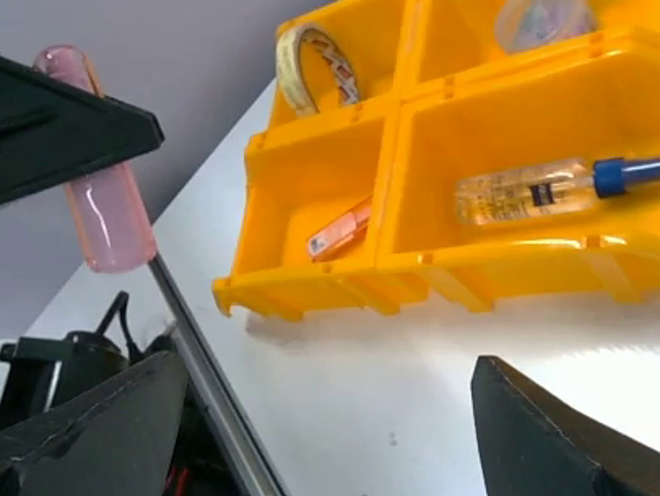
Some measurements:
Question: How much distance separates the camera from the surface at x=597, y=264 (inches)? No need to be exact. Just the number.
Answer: 12

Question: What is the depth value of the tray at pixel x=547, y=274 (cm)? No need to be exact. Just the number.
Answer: 34

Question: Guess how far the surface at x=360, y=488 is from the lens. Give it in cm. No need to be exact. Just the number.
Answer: 40

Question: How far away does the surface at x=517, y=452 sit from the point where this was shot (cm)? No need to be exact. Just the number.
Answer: 11

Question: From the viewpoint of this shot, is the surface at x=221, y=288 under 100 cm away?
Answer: yep

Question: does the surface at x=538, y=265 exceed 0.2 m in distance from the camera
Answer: yep

